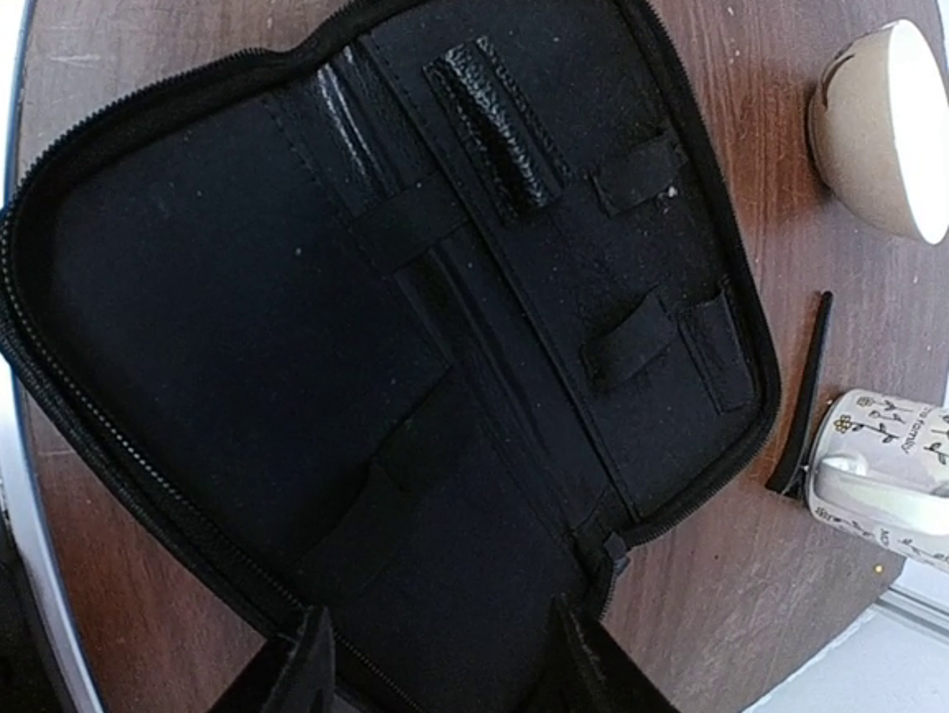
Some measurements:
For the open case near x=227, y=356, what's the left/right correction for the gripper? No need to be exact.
5 centimeters to the left
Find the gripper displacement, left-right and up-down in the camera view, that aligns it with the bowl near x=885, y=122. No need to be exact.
20 centimeters to the right, 10 centimeters up
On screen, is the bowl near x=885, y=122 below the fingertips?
no
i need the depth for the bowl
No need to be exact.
~18 centimeters
